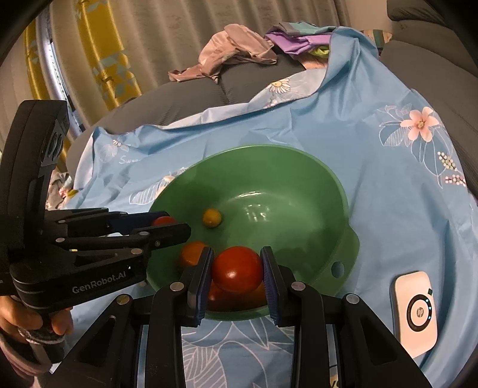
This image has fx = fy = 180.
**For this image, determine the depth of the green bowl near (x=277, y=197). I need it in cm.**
Close to 24.6 cm.

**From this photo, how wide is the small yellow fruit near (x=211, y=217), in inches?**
Around 1.0 in, I'd say.

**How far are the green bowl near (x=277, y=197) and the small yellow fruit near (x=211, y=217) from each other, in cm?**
It's about 9.3 cm.

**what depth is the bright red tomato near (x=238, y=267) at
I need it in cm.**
9.8 cm or so.

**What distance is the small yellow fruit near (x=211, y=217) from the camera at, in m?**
Looks like 0.245 m.

